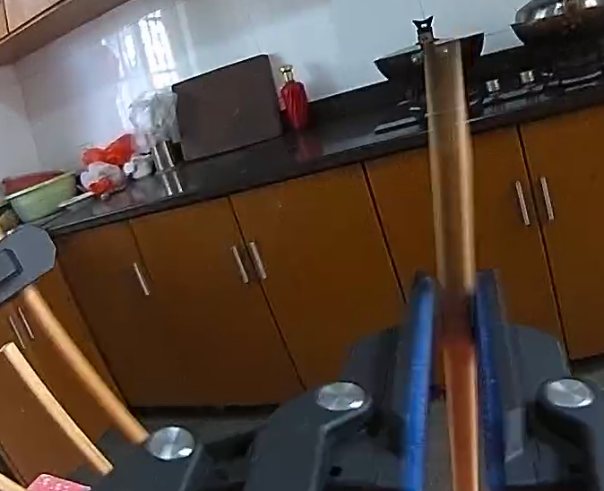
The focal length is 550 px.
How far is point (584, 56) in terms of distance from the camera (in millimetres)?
1267

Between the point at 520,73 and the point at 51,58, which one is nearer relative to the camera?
the point at 520,73

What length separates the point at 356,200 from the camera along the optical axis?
1.360m

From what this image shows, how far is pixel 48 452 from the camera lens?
1576mm

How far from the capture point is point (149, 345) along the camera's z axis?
1804 mm

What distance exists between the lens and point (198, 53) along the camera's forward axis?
199.3 centimetres

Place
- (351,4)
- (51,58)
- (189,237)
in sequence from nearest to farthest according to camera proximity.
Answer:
1. (189,237)
2. (351,4)
3. (51,58)

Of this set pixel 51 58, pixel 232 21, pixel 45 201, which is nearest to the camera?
pixel 232 21

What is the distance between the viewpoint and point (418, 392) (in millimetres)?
83

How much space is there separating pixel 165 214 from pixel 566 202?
3.558 feet

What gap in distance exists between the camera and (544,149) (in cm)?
116.4

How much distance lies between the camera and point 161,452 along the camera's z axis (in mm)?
76

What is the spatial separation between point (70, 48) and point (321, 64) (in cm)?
120.8

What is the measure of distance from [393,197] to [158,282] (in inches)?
31.24

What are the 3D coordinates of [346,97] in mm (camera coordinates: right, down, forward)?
(144, -501, 1831)

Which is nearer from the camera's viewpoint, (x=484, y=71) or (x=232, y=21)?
(x=484, y=71)

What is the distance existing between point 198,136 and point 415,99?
2.854ft

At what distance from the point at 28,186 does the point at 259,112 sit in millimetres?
1057

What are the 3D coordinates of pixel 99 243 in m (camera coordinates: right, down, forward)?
(-0.658, 0.014, 1.710)

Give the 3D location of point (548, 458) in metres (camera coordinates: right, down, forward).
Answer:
(0.032, 0.031, 0.068)

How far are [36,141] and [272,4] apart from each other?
1.405m

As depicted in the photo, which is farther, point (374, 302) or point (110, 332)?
point (110, 332)

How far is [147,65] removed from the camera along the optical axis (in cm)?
209.2
